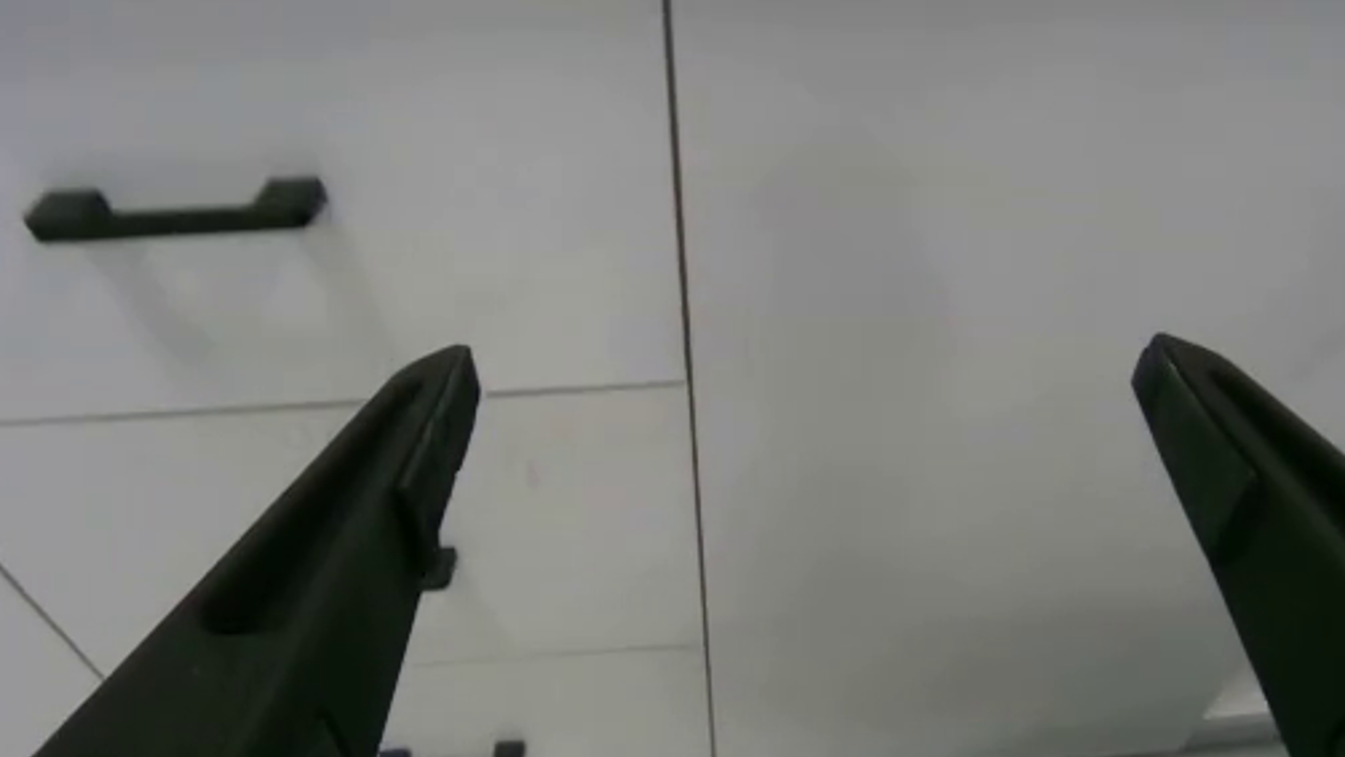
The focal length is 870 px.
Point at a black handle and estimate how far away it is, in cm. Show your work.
Location: (73, 215)
Endpoints: (25, 218), (324, 203)
Size in pixels = √((324 − 25)² + (218 − 203)²) = 299 px
Real size ≈ 10.7 cm
Depth = focal length × real size / size in pixels = 870 × 10.7 / 299 = 31.1 cm
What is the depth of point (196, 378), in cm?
39.3
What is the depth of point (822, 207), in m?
0.36
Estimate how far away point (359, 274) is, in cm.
36.3
